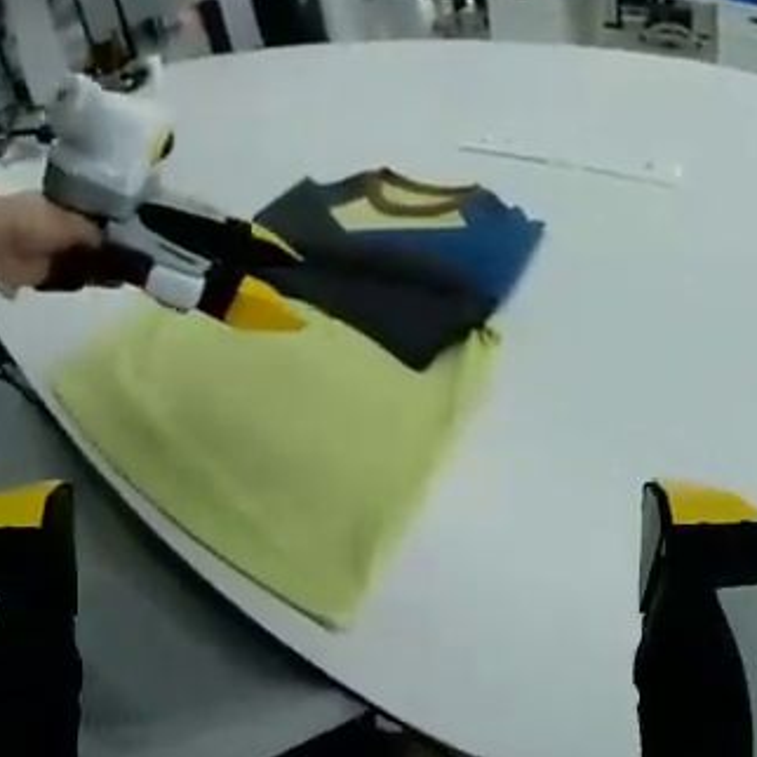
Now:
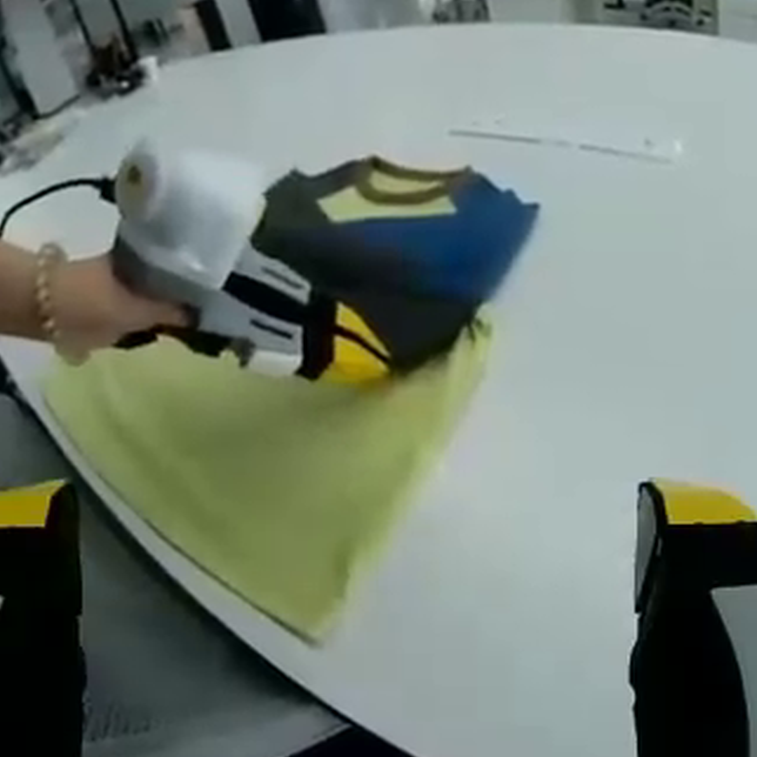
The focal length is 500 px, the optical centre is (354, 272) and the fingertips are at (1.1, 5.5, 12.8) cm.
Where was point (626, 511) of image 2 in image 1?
[629, 513]
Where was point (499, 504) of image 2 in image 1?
[508, 503]
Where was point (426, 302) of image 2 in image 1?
[437, 311]
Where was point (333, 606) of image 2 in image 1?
[353, 595]
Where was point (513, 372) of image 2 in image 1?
[521, 382]
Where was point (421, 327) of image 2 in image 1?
[433, 336]
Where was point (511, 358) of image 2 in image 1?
[518, 368]
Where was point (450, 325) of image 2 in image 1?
[460, 335]
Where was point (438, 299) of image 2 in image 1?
[448, 309]
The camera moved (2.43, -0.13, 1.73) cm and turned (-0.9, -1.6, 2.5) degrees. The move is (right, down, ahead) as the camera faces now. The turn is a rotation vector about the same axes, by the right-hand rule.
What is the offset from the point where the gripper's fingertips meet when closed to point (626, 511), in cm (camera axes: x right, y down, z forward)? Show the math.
In image 1: (629, 513)
Lens distortion: too large to triangulate
Depth by eye ≈ 22.1 cm
Right of the camera ≈ 14.9 cm
Down from the camera ≈ 13.1 cm
From the fingertips = (right, down, depth) - fingertips = (14.9, 13.1, 22.1) - (1.1, 5.5, 12.8) = (13.8, 7.6, 9.3) cm
Would closing now pinch that exact spot? no
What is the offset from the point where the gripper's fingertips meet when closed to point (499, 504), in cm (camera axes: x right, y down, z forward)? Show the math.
In image 1: (508, 503)
Lens distortion: too large to triangulate
Depth by eye ≈ 25.0 cm
Right of the camera ≈ 8.1 cm
Down from the camera ≈ 13.0 cm
From the fingertips = (right, down, depth) - fingertips = (8.1, 13.0, 25.0) - (1.1, 5.5, 12.8) = (7.0, 7.5, 12.2) cm
Would closing now pinch that exact spot? no
